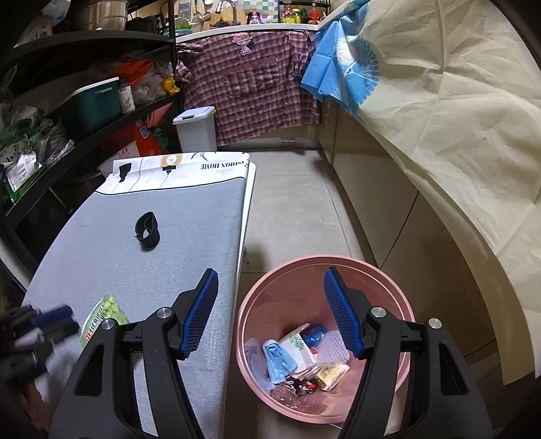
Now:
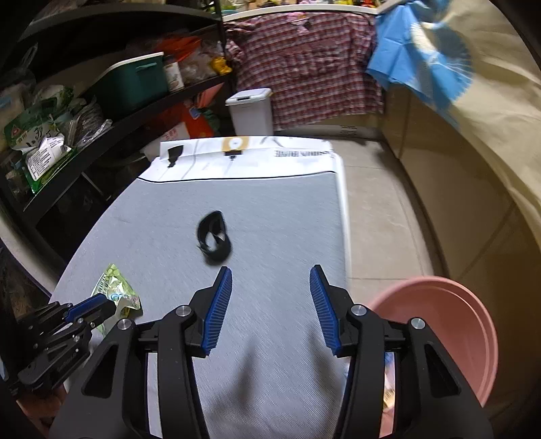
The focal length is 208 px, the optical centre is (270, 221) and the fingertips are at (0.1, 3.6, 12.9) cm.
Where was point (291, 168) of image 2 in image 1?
[212, 177]
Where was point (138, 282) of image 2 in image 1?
[93, 269]
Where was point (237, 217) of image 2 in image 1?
[165, 216]
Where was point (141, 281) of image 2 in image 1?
[96, 267]
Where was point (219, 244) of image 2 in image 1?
[149, 234]
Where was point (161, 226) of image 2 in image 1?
[112, 227]
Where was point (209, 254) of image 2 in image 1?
[142, 241]
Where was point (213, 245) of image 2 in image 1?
[146, 235]
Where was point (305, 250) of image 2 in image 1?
[207, 234]
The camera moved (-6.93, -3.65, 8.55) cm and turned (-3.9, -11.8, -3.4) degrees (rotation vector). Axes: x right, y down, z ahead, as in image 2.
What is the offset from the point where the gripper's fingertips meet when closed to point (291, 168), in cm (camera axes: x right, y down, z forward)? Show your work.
In image 1: (212, 177)
Lens distortion: too large to triangulate
Depth ≈ 35.7 cm
Right of the camera ≈ 3.8 cm
Down from the camera ≈ -9.4 cm
Offset = (right, down, depth) − fingertips = (3.8, -9.4, 35.7) − (0.1, 3.6, 12.9) = (3.7, -13.0, 22.8) cm
Between the fingers? no
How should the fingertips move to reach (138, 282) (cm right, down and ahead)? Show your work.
In image 1: (93, 269)
Lens distortion: large, but it mostly cancels out here
Corrected for the turn = (93, 269) rotated by (3.9, 11.8, 3.4) degrees = (156, 241)
Disparity in y = 241 − 282 = -41 px
Pixels from centre = 241 − 221 = 20 px
Depth = (focal length × move down − pixels from centre × move ahead) / disparity = (208 × (-3.65) − 20 × 8.55) / (-41) = (-759.2 − 171) / (-41) = -930.2 / (-41) = 22.7 cm
Right of the camera ≈ -17.6 cm
Down from the camera ≈ 8.1 cm
Offset = (right, down, depth) − fingertips = (-17.6, 8.1, 22.7) − (0.1, 3.6, 12.9) = (-17.7, 4.5, 9.8) cm
Between the fingers? no
